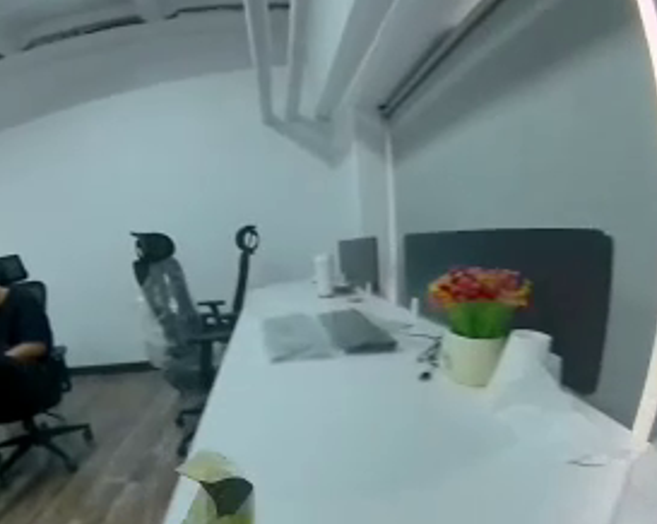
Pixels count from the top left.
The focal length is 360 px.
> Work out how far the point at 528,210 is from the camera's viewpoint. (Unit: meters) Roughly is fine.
about 1.13 meters
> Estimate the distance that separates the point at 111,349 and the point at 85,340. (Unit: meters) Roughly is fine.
about 0.29 meters
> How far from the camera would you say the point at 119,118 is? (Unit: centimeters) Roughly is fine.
about 295 centimeters
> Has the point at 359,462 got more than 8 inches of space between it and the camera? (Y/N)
Y
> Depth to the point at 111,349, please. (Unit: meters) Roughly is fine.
about 2.91 meters
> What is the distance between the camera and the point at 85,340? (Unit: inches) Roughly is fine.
about 113 inches
